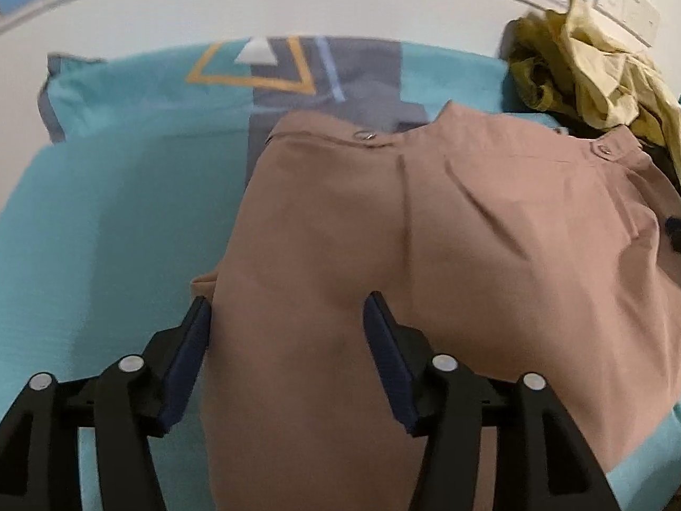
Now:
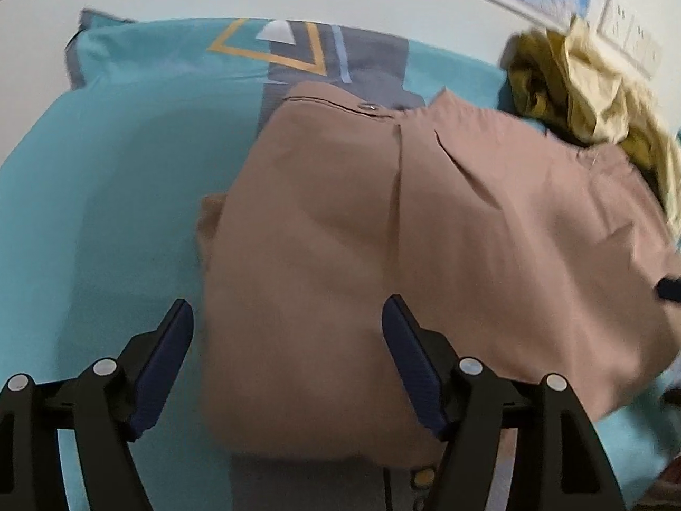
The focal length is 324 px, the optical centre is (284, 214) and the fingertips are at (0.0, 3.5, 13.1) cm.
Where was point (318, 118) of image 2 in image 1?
[310, 157]
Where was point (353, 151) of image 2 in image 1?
[353, 193]
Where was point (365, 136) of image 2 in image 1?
[365, 173]
